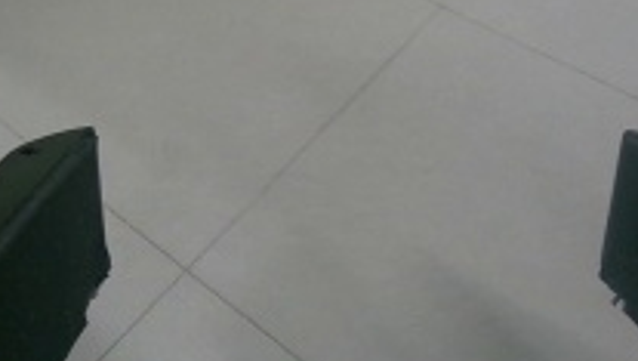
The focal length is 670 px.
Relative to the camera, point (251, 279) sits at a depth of 13.0 centimetres.
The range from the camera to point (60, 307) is 8.5 centimetres.
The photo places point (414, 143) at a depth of 14.7 centimetres.
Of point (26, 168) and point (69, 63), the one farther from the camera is point (69, 63).
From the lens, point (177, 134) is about 14.9 centimetres away.
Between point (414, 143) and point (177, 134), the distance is 5.3 centimetres.
